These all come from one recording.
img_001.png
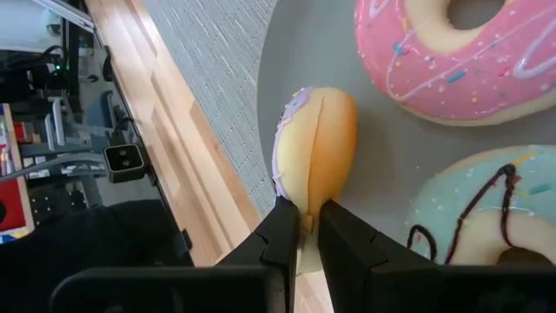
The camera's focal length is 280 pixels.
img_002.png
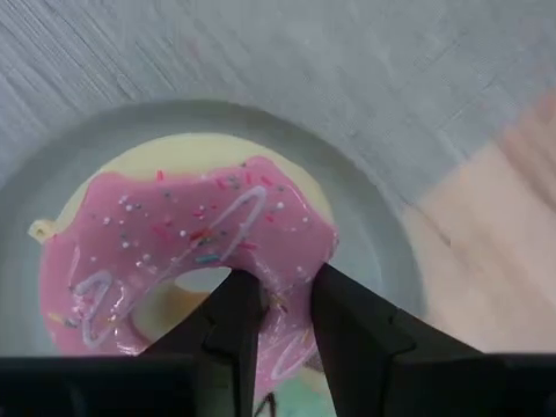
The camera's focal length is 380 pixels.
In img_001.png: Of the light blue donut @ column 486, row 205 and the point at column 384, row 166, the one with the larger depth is the point at column 384, row 166.
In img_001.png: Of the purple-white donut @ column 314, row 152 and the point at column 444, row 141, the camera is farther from the point at column 444, row 141.
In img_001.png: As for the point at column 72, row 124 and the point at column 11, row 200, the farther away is the point at column 11, row 200.
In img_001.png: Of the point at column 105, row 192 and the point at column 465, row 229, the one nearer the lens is the point at column 465, row 229.
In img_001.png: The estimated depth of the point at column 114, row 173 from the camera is 374 mm.
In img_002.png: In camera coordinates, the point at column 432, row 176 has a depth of 179 mm.
